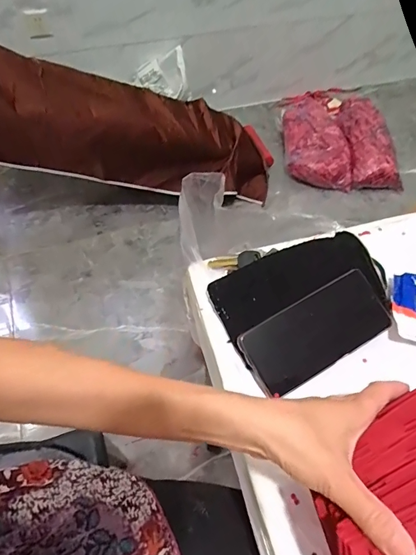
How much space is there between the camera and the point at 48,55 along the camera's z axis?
1.586 meters

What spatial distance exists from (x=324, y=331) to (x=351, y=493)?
0.205 meters

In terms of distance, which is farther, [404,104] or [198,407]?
[404,104]

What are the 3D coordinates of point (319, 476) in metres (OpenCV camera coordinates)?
(0.071, 0.127, 0.253)

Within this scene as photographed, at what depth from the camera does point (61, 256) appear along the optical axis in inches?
58.71

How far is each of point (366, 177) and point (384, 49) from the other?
2.283 ft

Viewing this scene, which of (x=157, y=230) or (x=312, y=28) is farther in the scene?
(x=312, y=28)

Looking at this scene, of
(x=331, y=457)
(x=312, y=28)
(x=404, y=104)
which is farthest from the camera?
(x=404, y=104)

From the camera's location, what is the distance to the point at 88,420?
29.2 centimetres

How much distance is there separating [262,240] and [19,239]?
1.414 meters

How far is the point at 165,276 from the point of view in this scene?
56.39 inches

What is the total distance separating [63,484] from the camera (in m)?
0.463

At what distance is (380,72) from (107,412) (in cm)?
213.3

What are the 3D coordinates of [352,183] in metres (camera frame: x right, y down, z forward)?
(0.595, -0.387, 1.632)

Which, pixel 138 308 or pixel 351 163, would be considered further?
pixel 351 163

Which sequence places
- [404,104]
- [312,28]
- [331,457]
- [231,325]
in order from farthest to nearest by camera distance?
[404,104] → [312,28] → [231,325] → [331,457]

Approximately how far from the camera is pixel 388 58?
1.857 m

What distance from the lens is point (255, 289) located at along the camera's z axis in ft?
1.510

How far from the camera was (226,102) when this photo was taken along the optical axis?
1.854m

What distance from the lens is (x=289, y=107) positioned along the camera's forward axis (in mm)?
1854

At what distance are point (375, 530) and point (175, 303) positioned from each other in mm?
1133

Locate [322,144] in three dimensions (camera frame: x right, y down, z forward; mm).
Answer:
(479, -559, 1662)

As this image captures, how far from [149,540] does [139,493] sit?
5.4 centimetres
